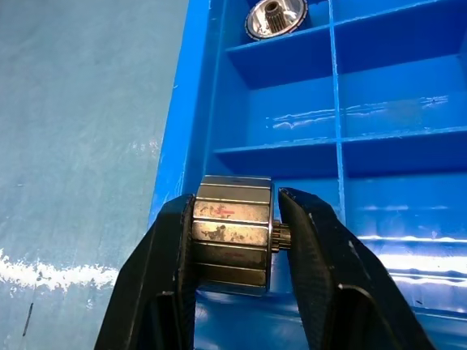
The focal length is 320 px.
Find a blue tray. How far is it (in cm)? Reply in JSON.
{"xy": [366, 76], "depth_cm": 15.0}
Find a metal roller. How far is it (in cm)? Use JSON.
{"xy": [237, 236], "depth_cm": 8.6}
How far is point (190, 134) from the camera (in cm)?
11.9
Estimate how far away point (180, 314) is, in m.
0.06
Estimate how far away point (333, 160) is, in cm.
12.3
